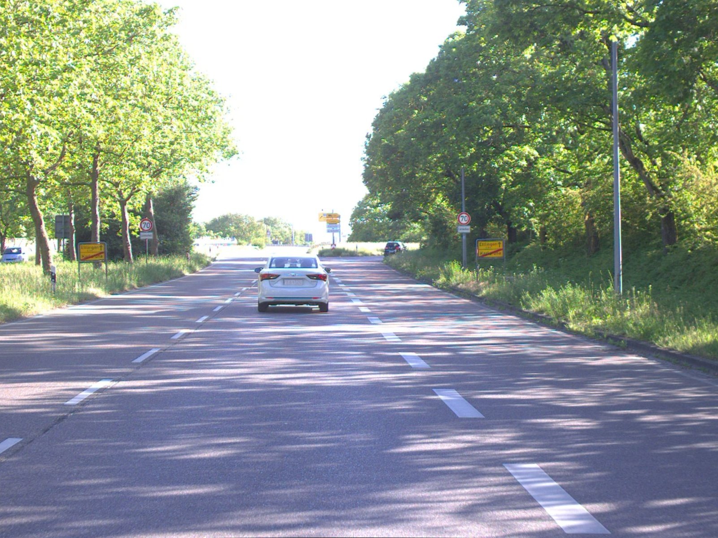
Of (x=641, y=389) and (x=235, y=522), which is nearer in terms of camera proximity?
(x=235, y=522)

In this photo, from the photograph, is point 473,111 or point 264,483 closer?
point 264,483

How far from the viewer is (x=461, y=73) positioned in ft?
203

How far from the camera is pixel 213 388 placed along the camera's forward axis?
18131 mm

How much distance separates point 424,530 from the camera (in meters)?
8.88

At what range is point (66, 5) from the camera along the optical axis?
35.1m

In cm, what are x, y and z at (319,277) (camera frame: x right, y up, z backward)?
(-95, -20, -3707)

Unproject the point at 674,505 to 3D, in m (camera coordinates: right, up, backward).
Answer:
(2.02, -1.50, -9.86)

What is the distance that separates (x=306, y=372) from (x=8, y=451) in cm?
872

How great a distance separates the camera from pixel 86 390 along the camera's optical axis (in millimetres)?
17660

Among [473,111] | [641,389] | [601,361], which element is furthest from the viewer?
[473,111]

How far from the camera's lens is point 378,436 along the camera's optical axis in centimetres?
1354

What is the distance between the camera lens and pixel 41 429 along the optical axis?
13.7 metres

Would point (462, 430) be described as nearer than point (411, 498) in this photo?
No

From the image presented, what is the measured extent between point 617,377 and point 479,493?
10392mm

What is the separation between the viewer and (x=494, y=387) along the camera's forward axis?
733 inches

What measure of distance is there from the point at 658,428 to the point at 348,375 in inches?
268

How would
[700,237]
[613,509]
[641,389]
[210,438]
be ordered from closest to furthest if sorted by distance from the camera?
1. [613,509]
2. [210,438]
3. [641,389]
4. [700,237]

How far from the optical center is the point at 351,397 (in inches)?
673

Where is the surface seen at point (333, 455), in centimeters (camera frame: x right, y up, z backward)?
(-20, -147, -1217)

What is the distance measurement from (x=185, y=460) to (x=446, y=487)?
2288mm

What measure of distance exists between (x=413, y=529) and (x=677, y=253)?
33.9 metres

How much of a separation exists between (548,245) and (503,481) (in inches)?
2249
